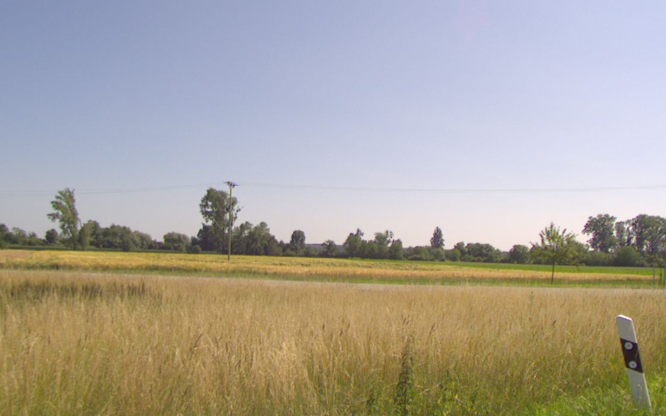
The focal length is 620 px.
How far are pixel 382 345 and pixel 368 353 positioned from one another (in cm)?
67

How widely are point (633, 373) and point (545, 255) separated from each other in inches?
1533

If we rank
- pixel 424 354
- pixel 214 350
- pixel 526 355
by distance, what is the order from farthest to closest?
pixel 424 354
pixel 526 355
pixel 214 350

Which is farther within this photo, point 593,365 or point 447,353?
point 593,365

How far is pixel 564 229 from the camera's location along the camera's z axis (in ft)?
151

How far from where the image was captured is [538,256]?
46.0 metres

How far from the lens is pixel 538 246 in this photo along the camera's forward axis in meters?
45.5

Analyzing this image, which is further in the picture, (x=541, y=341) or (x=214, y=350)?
(x=541, y=341)

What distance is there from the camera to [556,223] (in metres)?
44.5

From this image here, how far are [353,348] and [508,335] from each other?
1873 millimetres

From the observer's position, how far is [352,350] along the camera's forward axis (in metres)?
6.82

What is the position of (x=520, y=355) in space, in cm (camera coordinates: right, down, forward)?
(242, 184, 809)

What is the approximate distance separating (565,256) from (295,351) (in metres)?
40.8

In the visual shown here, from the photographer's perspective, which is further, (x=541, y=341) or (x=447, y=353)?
(x=541, y=341)

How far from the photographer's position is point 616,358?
29.4ft

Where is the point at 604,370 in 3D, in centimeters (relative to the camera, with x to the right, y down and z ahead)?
(347, 199, 804)

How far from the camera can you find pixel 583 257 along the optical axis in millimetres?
44476

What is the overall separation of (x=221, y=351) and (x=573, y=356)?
4417 millimetres

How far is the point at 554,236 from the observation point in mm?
44499

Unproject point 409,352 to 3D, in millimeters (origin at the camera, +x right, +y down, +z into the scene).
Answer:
(871, 1580, 7025)

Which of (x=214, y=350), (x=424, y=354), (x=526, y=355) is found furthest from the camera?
(x=424, y=354)

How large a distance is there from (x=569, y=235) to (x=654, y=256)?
8903 mm

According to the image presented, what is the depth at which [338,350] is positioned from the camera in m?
6.83
